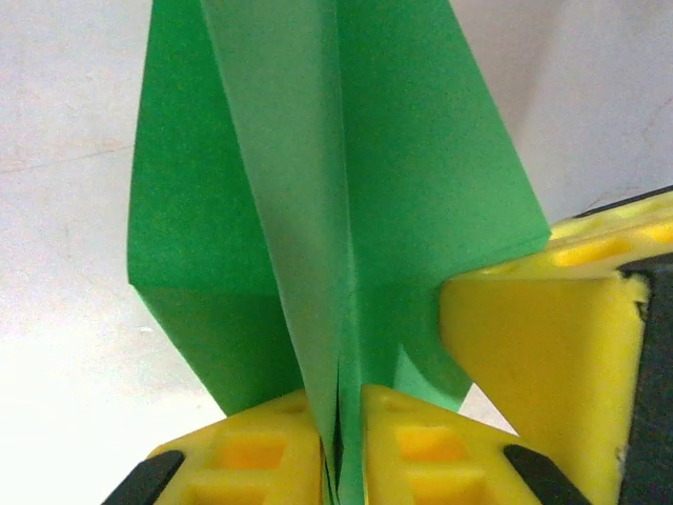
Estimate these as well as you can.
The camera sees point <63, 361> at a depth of 9.7 cm.
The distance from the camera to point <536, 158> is 11.3 cm.
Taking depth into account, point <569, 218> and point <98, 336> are 12.9 cm apart.
